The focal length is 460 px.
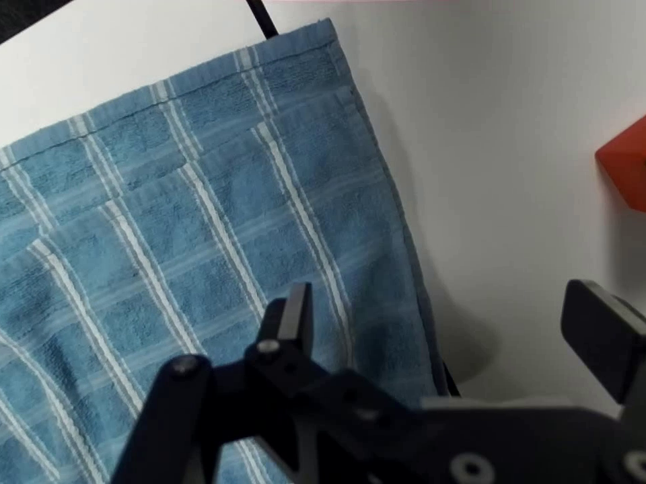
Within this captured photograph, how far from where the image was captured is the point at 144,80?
0.301 m

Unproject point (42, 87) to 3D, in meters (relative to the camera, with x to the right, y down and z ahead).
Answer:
(-0.180, -0.100, 0.306)

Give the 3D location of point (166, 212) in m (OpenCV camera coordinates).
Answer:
(-0.105, -0.020, 0.316)

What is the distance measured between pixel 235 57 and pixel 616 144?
0.246m

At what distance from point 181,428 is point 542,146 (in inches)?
11.35

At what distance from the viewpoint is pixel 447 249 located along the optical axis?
31.8cm

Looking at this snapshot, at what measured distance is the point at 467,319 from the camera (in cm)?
32.9

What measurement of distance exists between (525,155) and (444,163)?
54 millimetres

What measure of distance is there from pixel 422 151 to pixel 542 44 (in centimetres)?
9.8

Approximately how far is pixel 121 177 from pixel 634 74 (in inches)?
13.39

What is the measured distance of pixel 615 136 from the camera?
0.965 ft

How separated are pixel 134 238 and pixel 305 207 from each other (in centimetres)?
11.9

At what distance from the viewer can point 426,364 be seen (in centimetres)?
31.6

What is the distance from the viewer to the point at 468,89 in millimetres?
292

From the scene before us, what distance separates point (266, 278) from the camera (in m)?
0.318

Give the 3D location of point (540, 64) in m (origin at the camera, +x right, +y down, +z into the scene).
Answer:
(0.138, -0.113, 0.286)

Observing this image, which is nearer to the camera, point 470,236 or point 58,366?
point 470,236

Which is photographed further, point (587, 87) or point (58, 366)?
point (58, 366)

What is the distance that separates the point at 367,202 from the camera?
0.306 meters

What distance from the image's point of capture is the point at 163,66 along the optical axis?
29.9 centimetres

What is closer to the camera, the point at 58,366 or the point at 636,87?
the point at 636,87
